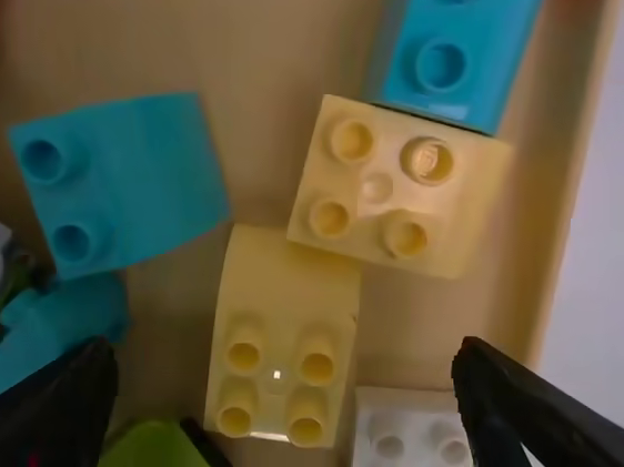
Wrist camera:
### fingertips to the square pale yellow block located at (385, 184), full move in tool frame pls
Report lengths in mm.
right 22; up 37; forward 13

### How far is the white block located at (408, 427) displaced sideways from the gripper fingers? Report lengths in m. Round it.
right 0.03

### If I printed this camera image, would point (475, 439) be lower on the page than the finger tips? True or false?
true

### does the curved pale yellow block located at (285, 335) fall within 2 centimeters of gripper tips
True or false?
true

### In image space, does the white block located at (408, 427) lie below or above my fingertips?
below

